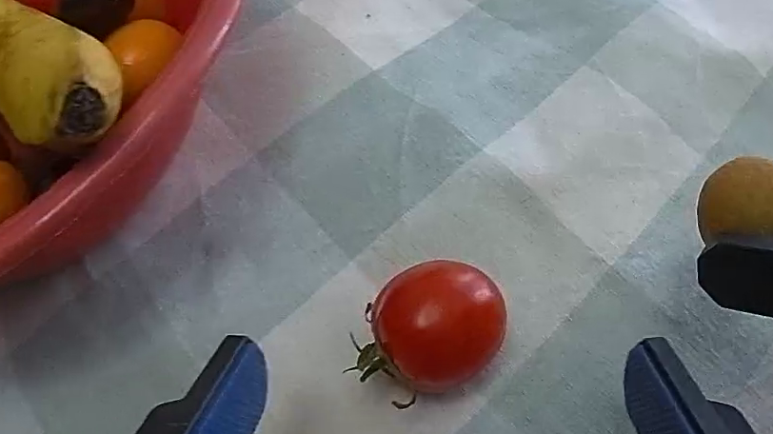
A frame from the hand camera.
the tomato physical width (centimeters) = 3.7
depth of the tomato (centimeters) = 14.2
